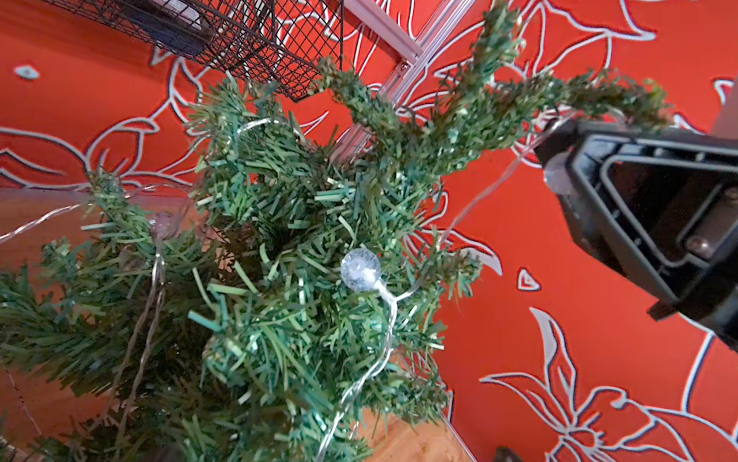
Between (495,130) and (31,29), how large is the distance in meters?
0.46

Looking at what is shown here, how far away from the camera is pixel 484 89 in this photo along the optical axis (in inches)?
6.20

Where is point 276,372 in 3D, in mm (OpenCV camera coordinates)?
(-34, 48, 134)

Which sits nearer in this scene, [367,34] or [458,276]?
[458,276]

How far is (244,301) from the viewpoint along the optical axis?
137 mm

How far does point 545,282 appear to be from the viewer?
27.90 inches

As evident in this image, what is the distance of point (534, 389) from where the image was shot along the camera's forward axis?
2.358ft

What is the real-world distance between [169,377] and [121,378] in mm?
30

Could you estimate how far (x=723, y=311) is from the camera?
0.567 ft

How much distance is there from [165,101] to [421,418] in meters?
0.51

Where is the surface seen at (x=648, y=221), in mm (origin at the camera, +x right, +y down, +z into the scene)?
(123, -3, 185)

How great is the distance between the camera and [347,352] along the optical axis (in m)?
0.16

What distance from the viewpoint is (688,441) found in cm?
61.8

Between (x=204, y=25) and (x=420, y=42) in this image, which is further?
(x=420, y=42)

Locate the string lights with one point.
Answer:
(359, 269)

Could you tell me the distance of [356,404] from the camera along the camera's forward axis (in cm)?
16.2

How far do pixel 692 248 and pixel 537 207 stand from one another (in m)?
0.56

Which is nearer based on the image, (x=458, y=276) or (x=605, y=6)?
(x=458, y=276)
